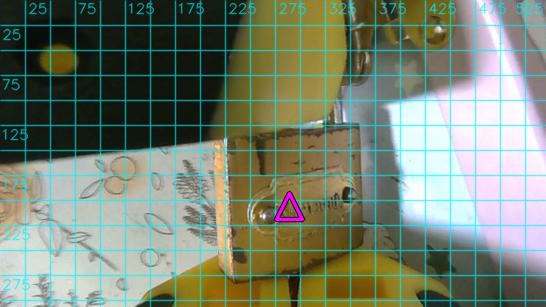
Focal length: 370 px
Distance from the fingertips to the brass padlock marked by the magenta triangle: 3.2 centimeters.
